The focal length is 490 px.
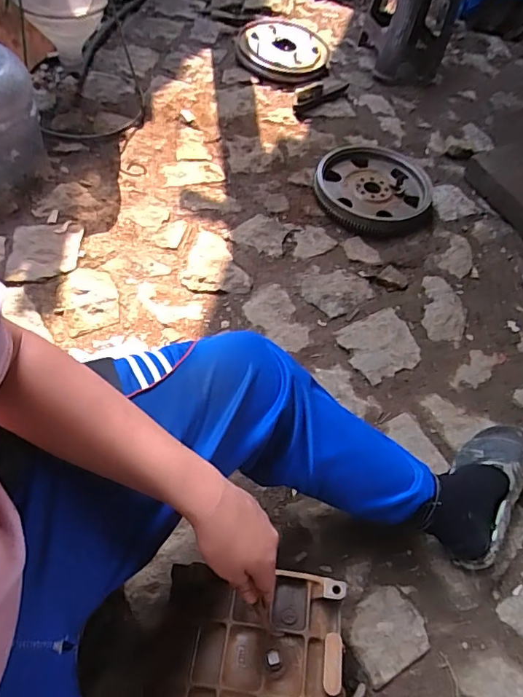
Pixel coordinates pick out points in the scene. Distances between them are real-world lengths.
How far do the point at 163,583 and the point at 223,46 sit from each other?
5.412ft

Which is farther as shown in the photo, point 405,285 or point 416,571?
point 405,285

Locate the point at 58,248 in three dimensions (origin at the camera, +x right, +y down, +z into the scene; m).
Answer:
(-0.459, -0.223, 1.112)

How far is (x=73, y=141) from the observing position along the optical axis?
1349 mm

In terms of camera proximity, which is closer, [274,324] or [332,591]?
[332,591]

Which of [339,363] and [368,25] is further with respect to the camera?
[368,25]

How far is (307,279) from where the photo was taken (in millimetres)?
1185

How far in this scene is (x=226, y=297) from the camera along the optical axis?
1.136 m

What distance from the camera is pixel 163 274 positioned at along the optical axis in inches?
44.97

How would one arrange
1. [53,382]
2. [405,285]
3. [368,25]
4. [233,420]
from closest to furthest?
[53,382] → [233,420] → [405,285] → [368,25]

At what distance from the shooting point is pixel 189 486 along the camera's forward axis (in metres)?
0.449

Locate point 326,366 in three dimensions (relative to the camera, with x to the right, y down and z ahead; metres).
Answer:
(0.140, 0.042, 1.064)

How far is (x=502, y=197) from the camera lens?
135.5 cm

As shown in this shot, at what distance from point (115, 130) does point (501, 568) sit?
1405 millimetres

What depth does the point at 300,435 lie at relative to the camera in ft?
2.167

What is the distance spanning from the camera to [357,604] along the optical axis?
2.611 feet

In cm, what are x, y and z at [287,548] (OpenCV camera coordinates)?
(4.6, 35.4, 84.2)

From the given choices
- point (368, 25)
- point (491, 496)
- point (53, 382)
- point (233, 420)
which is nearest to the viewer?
point (53, 382)

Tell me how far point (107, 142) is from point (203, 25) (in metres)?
0.695

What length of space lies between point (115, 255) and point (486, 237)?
0.954 meters

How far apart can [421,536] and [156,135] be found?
123.4 cm

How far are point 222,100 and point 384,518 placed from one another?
1337mm

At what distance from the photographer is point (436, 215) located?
1.334 meters
